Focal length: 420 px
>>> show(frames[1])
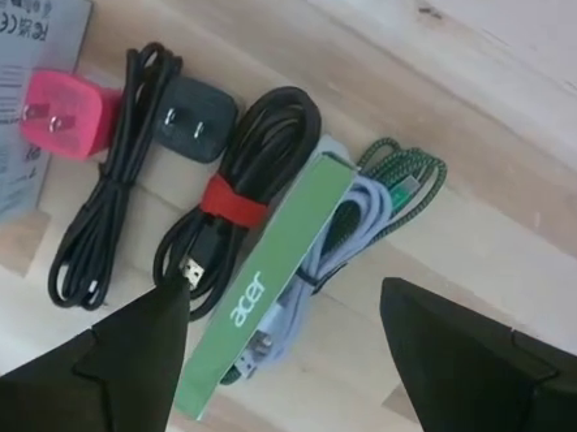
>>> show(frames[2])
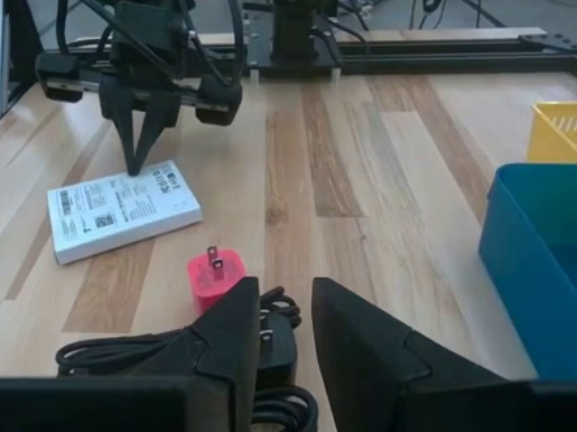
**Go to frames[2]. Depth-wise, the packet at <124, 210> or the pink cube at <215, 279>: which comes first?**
the pink cube

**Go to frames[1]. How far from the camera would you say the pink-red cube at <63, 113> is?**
177 mm

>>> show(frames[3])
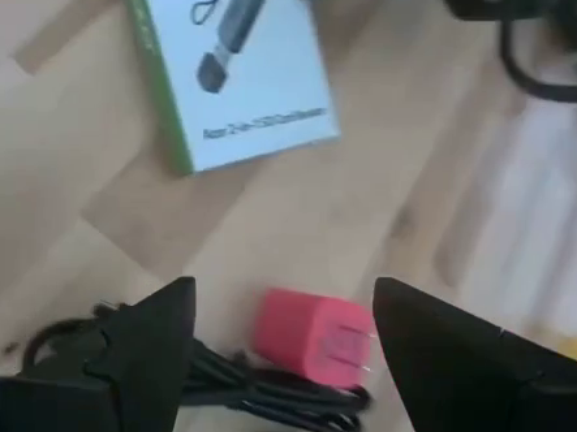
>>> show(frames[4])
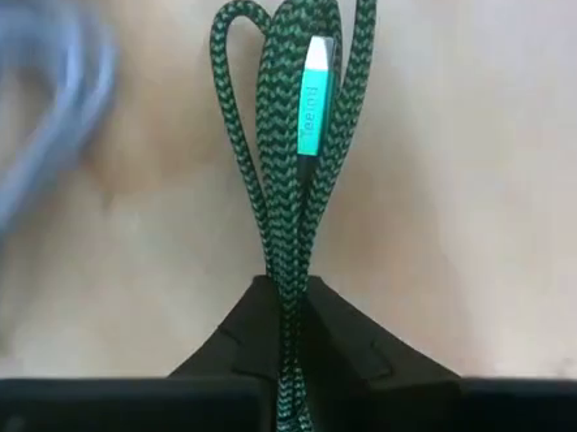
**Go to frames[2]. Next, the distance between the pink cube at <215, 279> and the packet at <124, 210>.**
130 mm

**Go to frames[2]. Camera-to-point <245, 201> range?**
374 mm

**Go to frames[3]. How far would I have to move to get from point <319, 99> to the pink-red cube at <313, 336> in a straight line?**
106 mm

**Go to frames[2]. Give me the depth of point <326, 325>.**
94 mm

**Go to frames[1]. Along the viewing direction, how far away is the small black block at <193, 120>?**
179 mm

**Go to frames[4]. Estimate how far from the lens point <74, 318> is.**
115 mm

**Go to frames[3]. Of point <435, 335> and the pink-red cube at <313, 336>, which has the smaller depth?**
point <435, 335>

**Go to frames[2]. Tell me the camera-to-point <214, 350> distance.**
66 mm

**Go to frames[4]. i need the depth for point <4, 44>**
94 mm

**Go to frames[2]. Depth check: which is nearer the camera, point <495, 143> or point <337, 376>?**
point <337, 376>

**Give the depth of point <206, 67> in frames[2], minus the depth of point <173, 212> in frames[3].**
223 mm

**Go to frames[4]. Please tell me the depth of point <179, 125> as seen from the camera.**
108 mm

